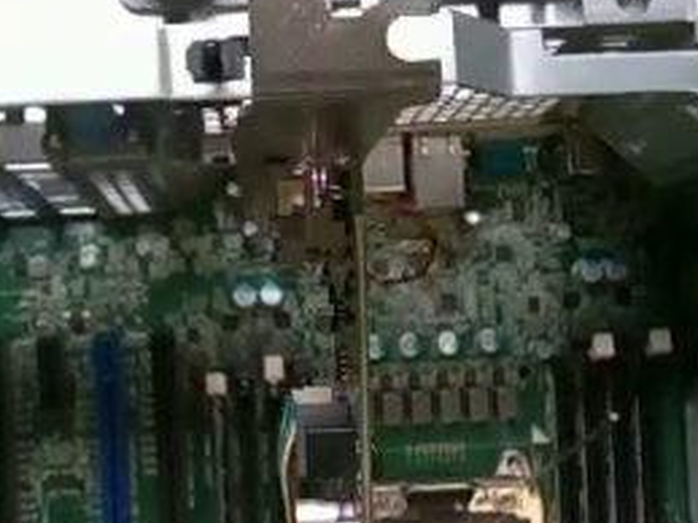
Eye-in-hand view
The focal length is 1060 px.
Compute the depth of the spot at (481,370) in camera coordinates.
(1) 38.9cm (2) 18.8cm (3) 80.5cm
=> 1
What is the depth value of the spot at (36,249)?
(1) 37.7cm (2) 17.6cm
=> 1
Give the depth of the spot at (181,157) relative to the camera.
(1) 69.2cm (2) 32.6cm
=> 2
How far is the spot at (181,157) to the spot at (36,249)?
(1) 8.5cm (2) 5.2cm (3) 22.6cm (4) 13.9cm
=> 1
Looking at this photo, what's the depth of the spot at (526,163)?
(1) 9.0cm (2) 18.9cm (3) 4.3cm (4) 39.5cm
=> 4
What's the depth to the spot at (130,246)?
(1) 38.1cm (2) 128.5cm (3) 70.0cm
=> 1
